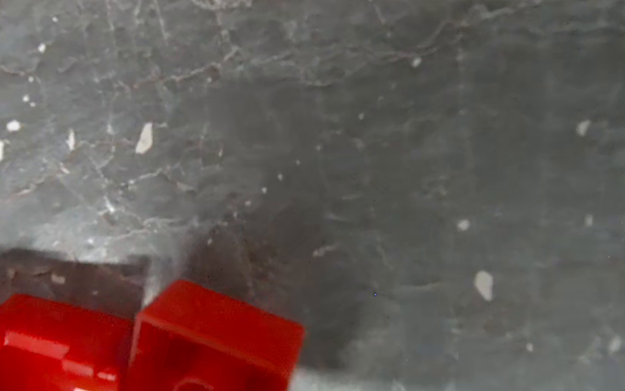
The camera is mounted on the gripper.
Operator: Please tell me the depth of the spot at pixel column 285, row 42 as seen from the camera. A rough figure will do. Reply in plain English.
Robot: The spot at pixel column 285, row 42 has a depth from the camera of 10 cm.
Operator: If I'm looking through this camera, how far away is the red arch @ column 15, row 365? A rough figure will do. Reply in plain English.
Robot: The distance between the camera and the red arch @ column 15, row 365 comes out to 10 cm.
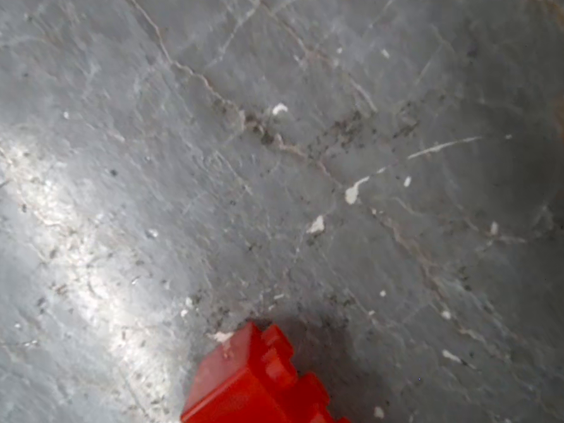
Operator: Please tell me the depth of the spot at pixel column 213, row 148 as seen from the camera. A rough figure will do. Reply in plain English.
Robot: The spot at pixel column 213, row 148 has a depth from the camera of 11 cm.
Operator: If I'm looking through this camera, how far away is the spot at pixel column 279, row 172? A rough figure will do. Reply in plain English.
Robot: The distance between the camera and the spot at pixel column 279, row 172 comes out to 11 cm.
